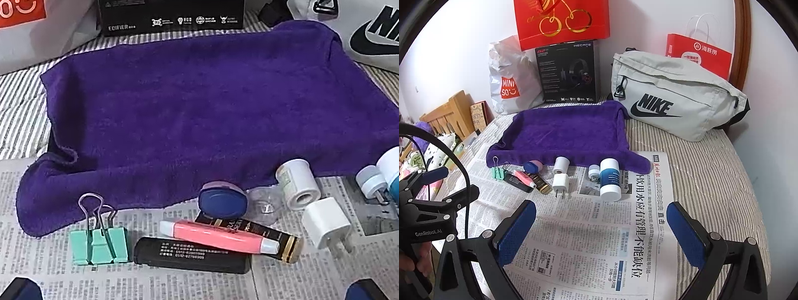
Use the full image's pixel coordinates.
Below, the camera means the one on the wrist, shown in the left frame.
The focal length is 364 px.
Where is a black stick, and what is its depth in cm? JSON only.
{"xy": [194, 256], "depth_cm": 24.9}
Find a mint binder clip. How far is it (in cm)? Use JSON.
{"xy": [100, 244], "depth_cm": 25.4}
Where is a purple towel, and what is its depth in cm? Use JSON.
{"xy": [201, 103], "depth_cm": 37.6}
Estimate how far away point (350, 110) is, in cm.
36.7
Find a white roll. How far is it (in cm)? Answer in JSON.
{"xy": [298, 183], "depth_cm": 27.2}
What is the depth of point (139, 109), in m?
0.37
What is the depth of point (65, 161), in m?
0.30
